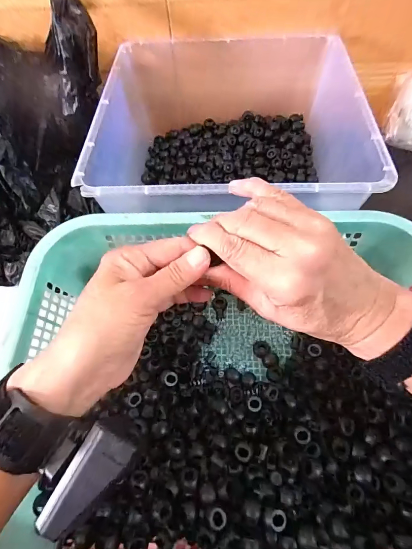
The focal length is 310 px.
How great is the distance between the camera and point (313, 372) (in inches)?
12.40

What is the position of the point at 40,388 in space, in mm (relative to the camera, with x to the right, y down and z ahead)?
(-96, 66, 181)

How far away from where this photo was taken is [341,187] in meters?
0.277

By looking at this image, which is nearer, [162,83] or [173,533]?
[173,533]

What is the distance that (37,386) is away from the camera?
7.17 inches

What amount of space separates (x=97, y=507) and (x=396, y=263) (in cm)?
34.8

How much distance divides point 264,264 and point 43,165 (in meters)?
0.404

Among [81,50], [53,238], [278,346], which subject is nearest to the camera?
[53,238]

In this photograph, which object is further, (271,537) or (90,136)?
(90,136)

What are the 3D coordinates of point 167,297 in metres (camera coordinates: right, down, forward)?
(-0.025, 0.015, 0.205)

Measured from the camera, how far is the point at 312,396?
0.985 feet

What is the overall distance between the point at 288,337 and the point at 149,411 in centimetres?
16.4

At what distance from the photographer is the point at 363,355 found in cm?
20.2

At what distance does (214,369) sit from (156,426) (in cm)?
7.9

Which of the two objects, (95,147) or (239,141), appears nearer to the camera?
(95,147)

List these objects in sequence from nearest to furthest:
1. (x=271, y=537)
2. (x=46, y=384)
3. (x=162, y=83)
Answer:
(x=46, y=384) → (x=271, y=537) → (x=162, y=83)

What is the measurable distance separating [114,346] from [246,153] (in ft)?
1.260

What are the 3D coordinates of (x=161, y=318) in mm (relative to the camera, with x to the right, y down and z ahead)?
(-50, 50, 351)

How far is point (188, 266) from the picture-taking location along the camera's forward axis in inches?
8.16

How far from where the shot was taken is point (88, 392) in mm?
196

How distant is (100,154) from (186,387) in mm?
260

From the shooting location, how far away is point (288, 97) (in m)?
0.480

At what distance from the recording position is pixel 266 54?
441 millimetres
